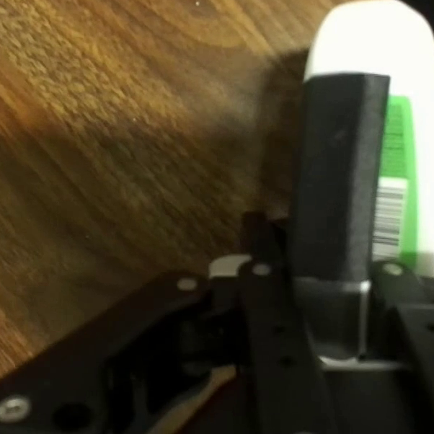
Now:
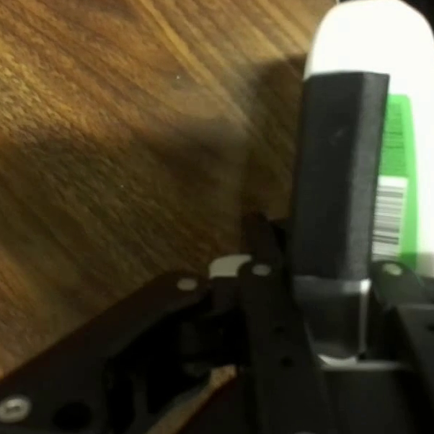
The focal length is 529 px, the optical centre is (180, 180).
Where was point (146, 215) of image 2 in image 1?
[160, 151]
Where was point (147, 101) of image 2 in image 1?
[164, 29]
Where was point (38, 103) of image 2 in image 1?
[49, 30]
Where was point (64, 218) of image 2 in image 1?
[73, 153]
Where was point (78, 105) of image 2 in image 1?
[90, 33]
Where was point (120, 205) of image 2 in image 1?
[133, 140]
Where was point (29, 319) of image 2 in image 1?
[34, 259]
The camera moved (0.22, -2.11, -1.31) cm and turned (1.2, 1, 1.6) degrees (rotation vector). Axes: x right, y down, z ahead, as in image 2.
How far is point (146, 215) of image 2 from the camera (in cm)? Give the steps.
Same point in image 1: (160, 151)
Lens distortion: small
Corrected for the turn = (160, 151) rotated by (-1.2, -1, -1.6) degrees = (150, 163)
Disparity in y = 163 - 215 = -52 px
Pixels from centre = 163 - 180 = -17 px
Depth = (focal length · move down - pixels from centre · move ahead) / disparity = (529 · (-2.11) - (-17) · (-1.31)) / (-52) = (-1116.19 - 22.27) / (-52) = -1138.46 / (-52) = 21.9 cm
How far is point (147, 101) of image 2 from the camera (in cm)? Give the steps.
Same point in image 1: (164, 29)
Lens distortion: small
Corrected for the turn = (164, 29) rotated by (-1.2, -1, -1.6) degrees = (151, 41)
Disparity in y = 41 - 101 = -60 px
Pixels from centre = 41 - 180 = -139 px
Depth = (focal length · move down - pixels from centre · move ahead) / disparity = (529 · (-2.11) - (-139) · (-1.31)) / (-60) = (-1116.19 - 182.09) / (-60) = -1298.28 / (-60) = 21.6 cm
